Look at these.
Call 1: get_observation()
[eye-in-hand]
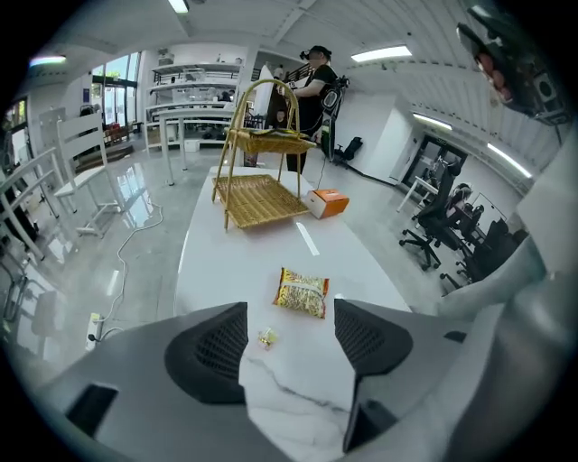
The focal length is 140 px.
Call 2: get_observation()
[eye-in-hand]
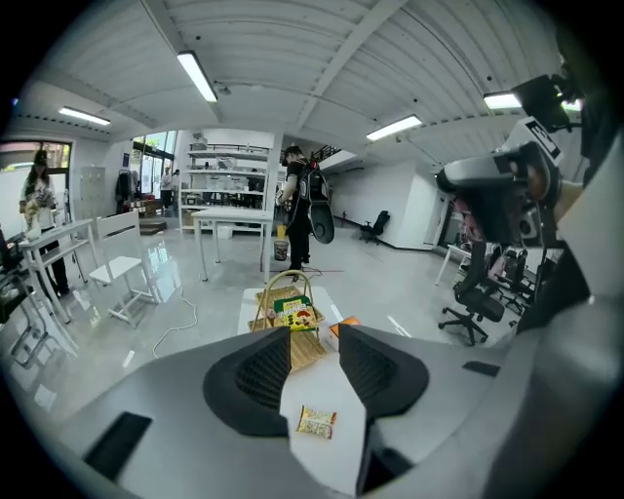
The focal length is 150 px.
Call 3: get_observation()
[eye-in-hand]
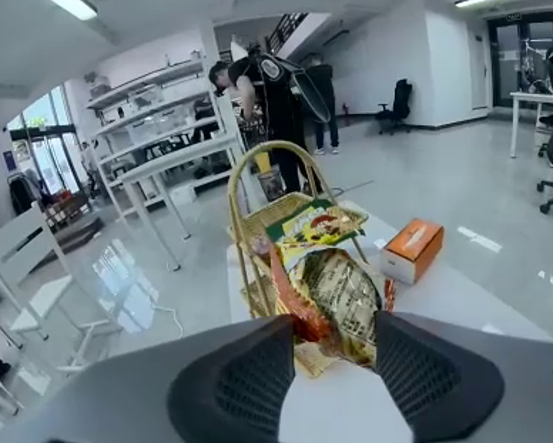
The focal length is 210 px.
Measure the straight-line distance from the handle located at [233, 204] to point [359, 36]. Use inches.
228.8
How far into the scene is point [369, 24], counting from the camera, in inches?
129.7
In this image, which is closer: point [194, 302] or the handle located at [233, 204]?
handle located at [233, 204]
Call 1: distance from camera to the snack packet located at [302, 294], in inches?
8.5
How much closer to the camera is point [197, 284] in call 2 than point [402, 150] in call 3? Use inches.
51.3
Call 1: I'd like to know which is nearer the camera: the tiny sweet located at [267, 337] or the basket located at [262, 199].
tiny sweet
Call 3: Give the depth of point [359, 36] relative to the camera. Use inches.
146.3
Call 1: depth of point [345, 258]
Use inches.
13.8
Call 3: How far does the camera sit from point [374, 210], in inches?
60.2
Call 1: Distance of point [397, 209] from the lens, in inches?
87.7
